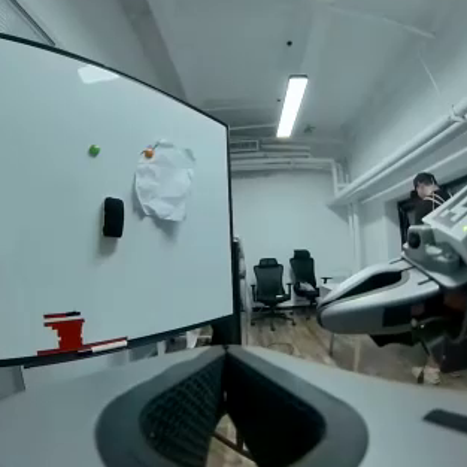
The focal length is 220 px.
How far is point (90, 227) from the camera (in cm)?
54.4
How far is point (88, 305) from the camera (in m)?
0.51
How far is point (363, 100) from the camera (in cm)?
277.9
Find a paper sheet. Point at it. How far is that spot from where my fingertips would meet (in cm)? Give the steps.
Where the fingertips would meet: pixel (238, 341), depth: about 11.0 cm
Paper sheet: pixel (163, 178), depth: about 71.4 cm
Forward = object depth - fingertip depth = 71.4 - 11.0 = 60.4 cm
Right of the fingertips: about -20.3 cm
Down from the fingertips: about -25.0 cm
Distance = sqrt(forward^2 + right^2 + down^2) = sqrt(60.4^2 + (-20.3)^2 + (-25.0)^2) = 68.4 cm
